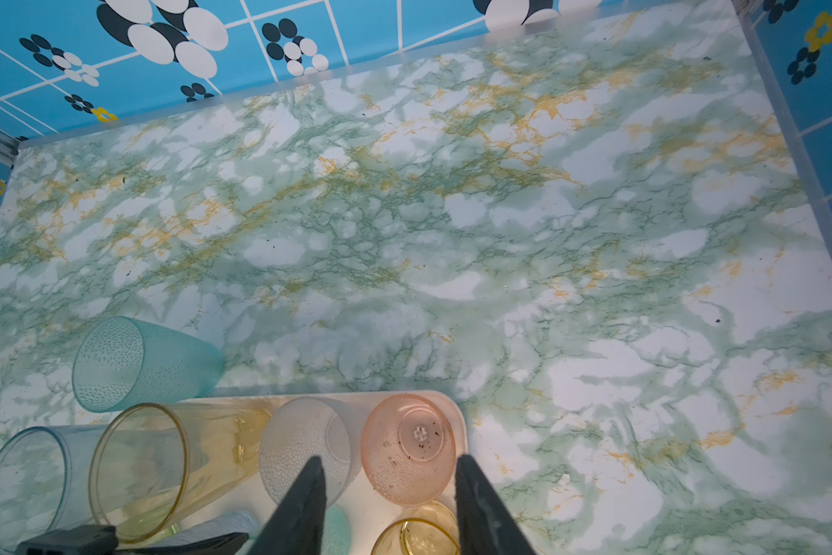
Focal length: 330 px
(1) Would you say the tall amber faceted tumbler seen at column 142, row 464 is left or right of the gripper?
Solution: Left
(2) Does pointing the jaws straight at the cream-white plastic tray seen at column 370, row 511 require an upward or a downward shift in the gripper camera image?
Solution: Down
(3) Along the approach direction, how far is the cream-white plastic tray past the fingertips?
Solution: 129 millimeters
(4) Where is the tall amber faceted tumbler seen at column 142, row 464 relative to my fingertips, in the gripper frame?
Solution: Left 195 millimeters / down 150 millimeters / forward 115 millimeters
